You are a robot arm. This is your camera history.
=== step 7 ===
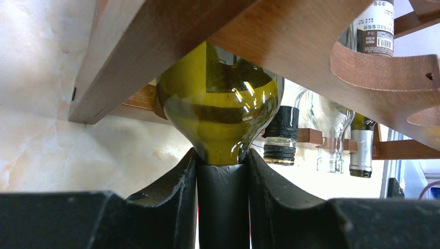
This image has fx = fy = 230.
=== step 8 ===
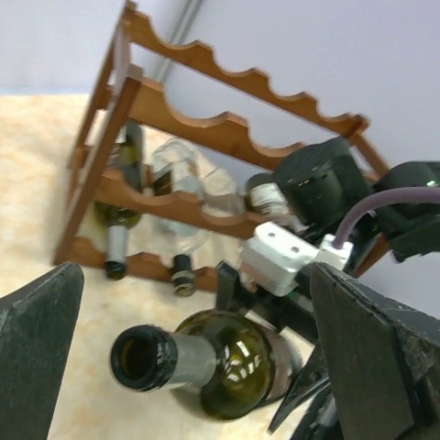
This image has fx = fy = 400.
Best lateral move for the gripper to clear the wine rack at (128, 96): right.
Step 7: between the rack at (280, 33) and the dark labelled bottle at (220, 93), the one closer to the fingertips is the dark labelled bottle.
